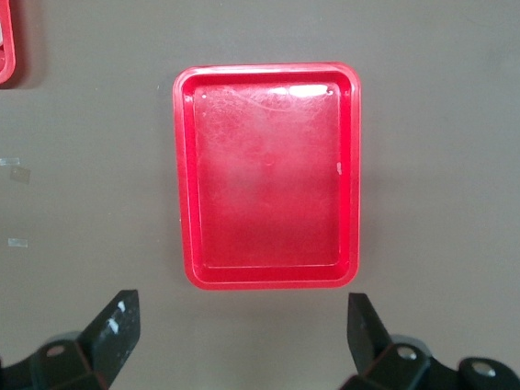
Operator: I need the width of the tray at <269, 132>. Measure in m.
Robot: 0.265
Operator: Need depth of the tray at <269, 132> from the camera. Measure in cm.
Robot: 53.4
